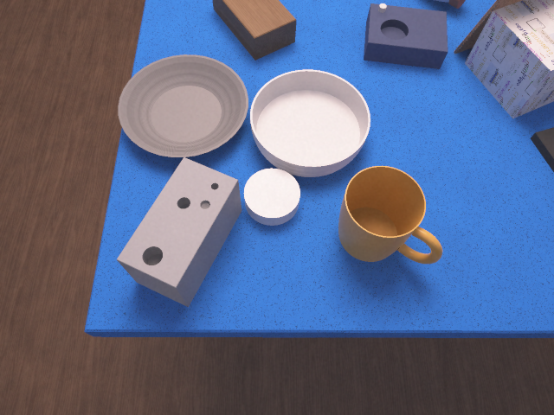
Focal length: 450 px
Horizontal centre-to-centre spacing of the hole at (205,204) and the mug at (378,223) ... 16.3 cm
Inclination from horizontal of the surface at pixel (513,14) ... 0 deg
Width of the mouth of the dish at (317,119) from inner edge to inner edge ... 13.0 cm
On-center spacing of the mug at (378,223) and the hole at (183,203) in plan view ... 18.3 cm
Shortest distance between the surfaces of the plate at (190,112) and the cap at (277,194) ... 5.0 cm
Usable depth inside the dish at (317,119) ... 2.8 cm
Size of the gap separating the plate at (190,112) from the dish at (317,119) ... 0.5 cm
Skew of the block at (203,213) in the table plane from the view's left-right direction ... 65 deg
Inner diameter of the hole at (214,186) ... 0.7 cm
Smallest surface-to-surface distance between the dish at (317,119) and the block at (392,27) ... 7.1 cm
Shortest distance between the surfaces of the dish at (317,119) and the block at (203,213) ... 6.0 cm
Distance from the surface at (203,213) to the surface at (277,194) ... 9.4 cm
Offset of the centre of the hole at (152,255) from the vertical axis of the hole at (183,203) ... 5.6 cm
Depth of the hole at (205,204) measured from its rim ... 0.5 cm
